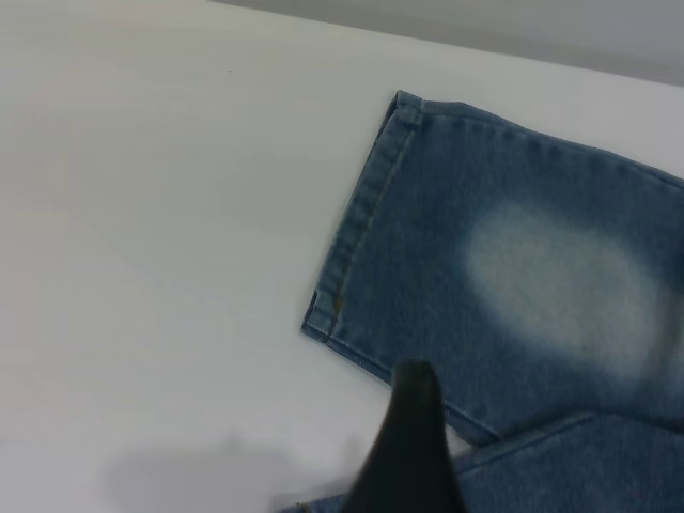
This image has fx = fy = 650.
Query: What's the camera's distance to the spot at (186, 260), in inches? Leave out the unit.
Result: 15.6
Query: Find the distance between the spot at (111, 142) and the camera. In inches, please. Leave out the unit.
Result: 16.3
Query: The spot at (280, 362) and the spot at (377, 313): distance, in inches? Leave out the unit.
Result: 2.6
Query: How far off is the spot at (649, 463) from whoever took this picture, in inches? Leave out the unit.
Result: 14.7
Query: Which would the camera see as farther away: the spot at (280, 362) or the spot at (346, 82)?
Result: spot at (346, 82)
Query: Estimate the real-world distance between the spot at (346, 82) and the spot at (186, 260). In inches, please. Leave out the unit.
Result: 6.7
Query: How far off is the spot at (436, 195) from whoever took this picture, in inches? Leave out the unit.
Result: 17.0
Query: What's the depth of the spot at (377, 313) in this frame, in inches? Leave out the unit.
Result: 15.6
